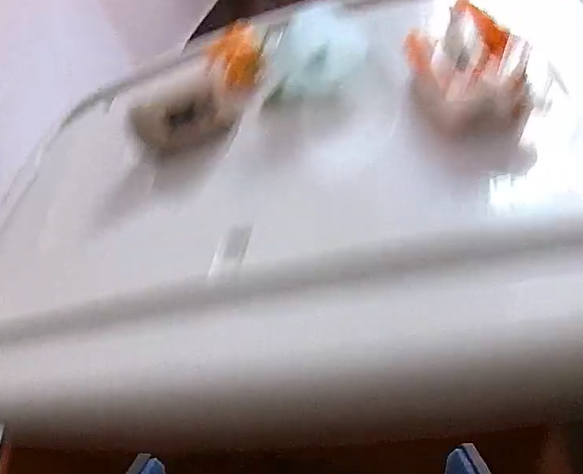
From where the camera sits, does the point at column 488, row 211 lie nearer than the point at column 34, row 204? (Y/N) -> Y.
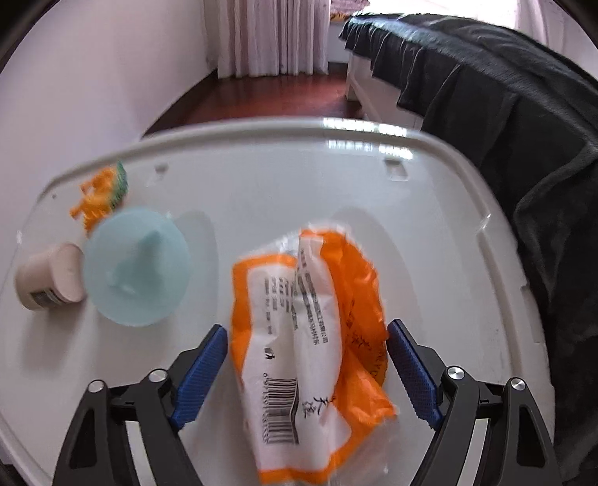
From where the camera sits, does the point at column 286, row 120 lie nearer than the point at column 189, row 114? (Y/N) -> Y.
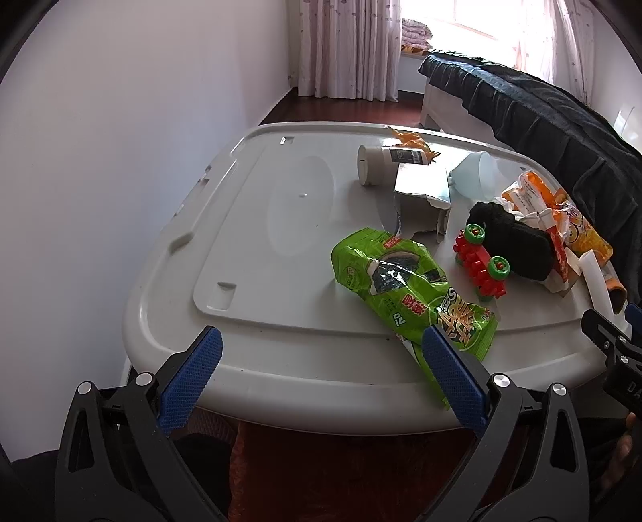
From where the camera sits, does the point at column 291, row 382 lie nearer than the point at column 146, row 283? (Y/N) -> Y.
